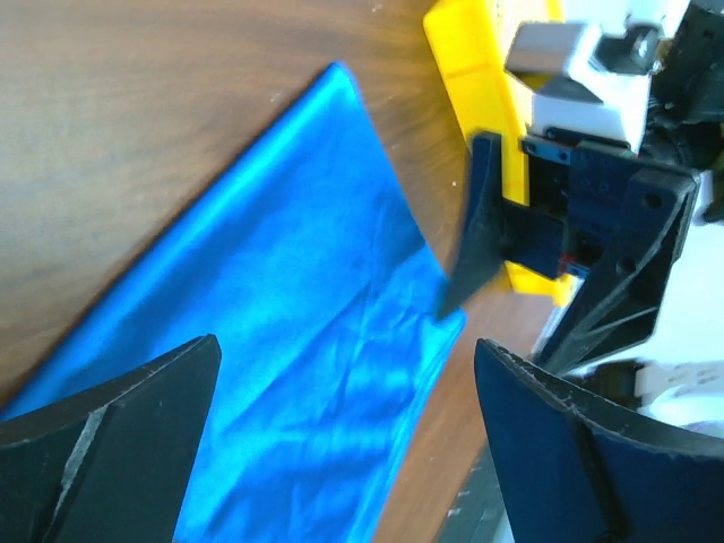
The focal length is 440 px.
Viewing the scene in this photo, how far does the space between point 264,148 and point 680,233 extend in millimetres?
203

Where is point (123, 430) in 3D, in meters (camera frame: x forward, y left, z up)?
(0.089, 0.050, -0.032)

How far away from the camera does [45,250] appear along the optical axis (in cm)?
15.1

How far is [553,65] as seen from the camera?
0.20 metres

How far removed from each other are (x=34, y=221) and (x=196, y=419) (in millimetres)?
90

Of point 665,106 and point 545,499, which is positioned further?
point 665,106

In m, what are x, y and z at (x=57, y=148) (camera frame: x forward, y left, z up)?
(0.153, 0.110, 0.044)

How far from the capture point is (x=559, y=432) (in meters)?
0.08

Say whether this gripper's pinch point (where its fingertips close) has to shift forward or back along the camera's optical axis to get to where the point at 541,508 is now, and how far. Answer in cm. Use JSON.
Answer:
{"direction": "back", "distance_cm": 5.7}

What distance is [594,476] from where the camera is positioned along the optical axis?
0.07 metres

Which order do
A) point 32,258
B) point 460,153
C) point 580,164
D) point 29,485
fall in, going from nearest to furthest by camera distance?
point 29,485 < point 32,258 < point 580,164 < point 460,153

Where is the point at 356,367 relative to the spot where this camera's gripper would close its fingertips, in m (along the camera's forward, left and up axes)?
(0.145, 0.000, -0.037)

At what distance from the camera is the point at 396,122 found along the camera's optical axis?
335 millimetres

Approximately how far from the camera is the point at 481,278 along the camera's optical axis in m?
0.30

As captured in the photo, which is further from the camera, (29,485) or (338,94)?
(338,94)

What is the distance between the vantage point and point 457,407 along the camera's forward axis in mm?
432

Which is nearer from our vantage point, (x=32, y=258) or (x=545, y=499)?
(x=545, y=499)

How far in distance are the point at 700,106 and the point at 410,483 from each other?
32.3cm

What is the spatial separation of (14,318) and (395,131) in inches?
10.39

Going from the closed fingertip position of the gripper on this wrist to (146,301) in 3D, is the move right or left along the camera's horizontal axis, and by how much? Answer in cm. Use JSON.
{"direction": "left", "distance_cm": 8.1}

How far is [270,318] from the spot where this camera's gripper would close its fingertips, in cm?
9.5

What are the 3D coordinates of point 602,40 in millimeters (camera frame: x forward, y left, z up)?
(190, -101, 102)

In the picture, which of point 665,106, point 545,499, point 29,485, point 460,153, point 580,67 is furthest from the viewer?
point 460,153

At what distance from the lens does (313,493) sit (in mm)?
259

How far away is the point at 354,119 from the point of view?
28.3 centimetres

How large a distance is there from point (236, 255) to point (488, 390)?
0.450 ft

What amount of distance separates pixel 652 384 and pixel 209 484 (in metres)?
0.49
